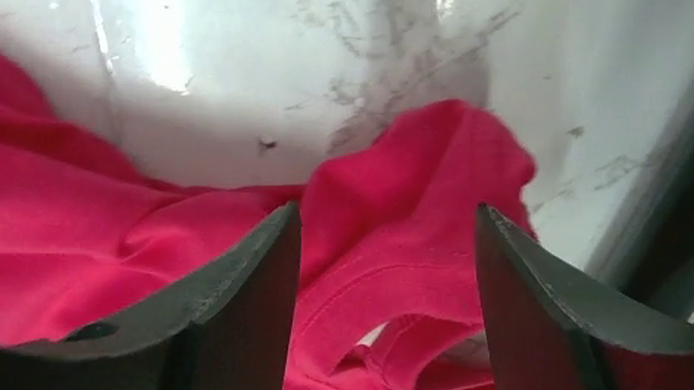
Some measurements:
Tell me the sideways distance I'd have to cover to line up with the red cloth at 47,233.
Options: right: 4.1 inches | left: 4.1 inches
left: 4.1 inches
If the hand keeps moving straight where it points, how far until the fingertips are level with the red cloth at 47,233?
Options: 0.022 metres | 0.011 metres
0.011 metres
